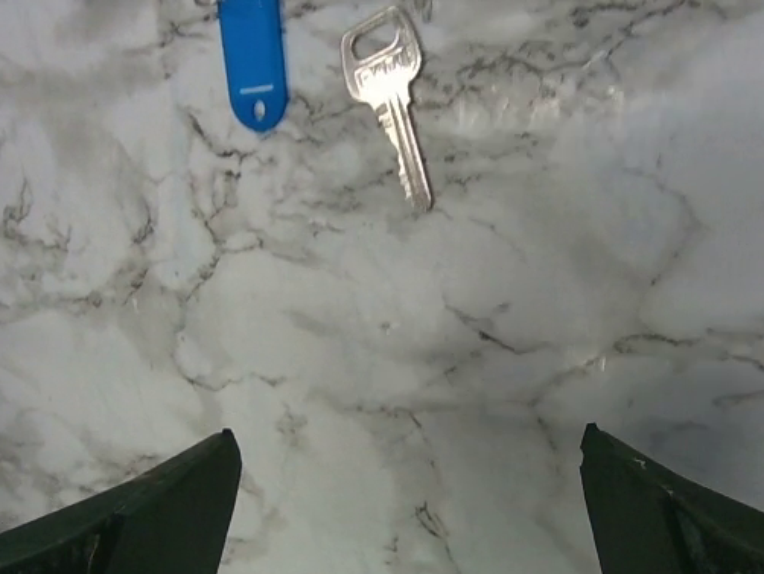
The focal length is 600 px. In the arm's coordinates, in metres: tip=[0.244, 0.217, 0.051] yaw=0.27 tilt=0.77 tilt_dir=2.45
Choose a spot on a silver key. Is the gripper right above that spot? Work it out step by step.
Silver key: pixel (376, 79)
Spot straight below the gripper: (471, 406)
Error right in the image ≈ -0.028 m
Error up in the image ≈ 0.092 m
Image right, in the arm's axes = (cos(yaw), sin(yaw)) = (cos(0.27), sin(0.27)) = (0.964, 0.267)
Image up, in the arm's axes = (-sin(yaw), cos(yaw)) = (-0.267, 0.964)
Move = error right × image right + error up × image up = -0.028 × (0.964, 0.267) + 0.092 × (-0.267, 0.964) = (-0.052, 0.081) m
Goal = tip + move = (0.244, 0.217) + (-0.052, 0.081) = (0.192, 0.298) m
Distance to move = √((-0.052)² + 0.081²) = 0.096 m
Lined up (within 0.02 m)? 0.096 ≥ 0.02, so no
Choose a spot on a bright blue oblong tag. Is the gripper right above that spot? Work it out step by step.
Bright blue oblong tag: pixel (251, 34)
Spot straight below the gripper: (471, 406)
Error right in the image ≈ -0.069 m
Error up in the image ≈ 0.108 m
Image right, in the arm's axes = (cos(yaw), sin(yaw)) = (cos(0.27), sin(0.27)) = (0.964, 0.267)
Image up, in the arm's axes = (-sin(yaw), cos(yaw)) = (-0.267, 0.964)
Move = error right × image right + error up × image up = -0.069 × (0.964, 0.267) + 0.108 × (-0.267, 0.964) = (-0.095, 0.086) m
Goal = tip + move = (0.244, 0.217) + (-0.095, 0.086) = (0.149, 0.303) m
Distance to move = √((-0.095)² + 0.086²) = 0.128 m
Lined up (within 0.02 m)? 0.128 ≥ 0.02, so no
